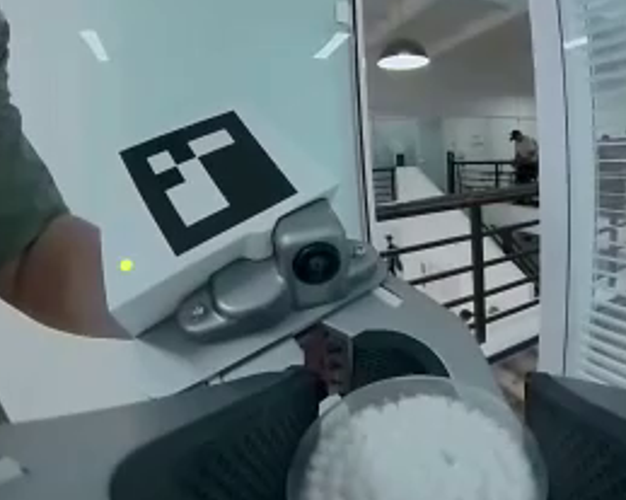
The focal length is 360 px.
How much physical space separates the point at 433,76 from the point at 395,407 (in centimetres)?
455.7

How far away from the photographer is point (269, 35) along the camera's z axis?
3.730 ft

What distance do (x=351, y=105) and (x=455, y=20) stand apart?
10.759 feet

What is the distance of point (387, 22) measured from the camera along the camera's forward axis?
3305 millimetres

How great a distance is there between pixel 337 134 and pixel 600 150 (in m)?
0.981

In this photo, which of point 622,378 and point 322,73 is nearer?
point 622,378

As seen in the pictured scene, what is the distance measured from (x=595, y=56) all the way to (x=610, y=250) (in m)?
0.264

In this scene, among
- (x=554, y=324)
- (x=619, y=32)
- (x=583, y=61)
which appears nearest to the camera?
(x=619, y=32)

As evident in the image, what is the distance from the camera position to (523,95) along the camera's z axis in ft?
12.689

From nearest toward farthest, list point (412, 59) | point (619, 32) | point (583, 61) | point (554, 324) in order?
point (619, 32) → point (583, 61) → point (554, 324) → point (412, 59)

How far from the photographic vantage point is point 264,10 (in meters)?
1.113

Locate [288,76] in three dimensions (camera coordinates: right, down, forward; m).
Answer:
(-0.105, -0.582, 1.180)

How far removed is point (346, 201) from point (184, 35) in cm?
79.2

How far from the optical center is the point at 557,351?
471mm

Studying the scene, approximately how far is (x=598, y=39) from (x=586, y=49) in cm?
2.2

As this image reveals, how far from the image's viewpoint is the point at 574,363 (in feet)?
1.497

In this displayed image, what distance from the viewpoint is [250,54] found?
1148 millimetres

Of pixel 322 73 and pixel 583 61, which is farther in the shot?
pixel 322 73

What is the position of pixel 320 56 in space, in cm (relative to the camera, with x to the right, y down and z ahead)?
(-0.3, -66.3, 117.3)

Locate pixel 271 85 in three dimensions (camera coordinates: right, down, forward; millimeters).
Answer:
(-159, -544, 1184)

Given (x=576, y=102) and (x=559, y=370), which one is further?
(x=559, y=370)

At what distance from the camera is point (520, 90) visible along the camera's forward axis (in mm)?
3859

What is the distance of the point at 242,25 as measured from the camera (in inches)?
44.01
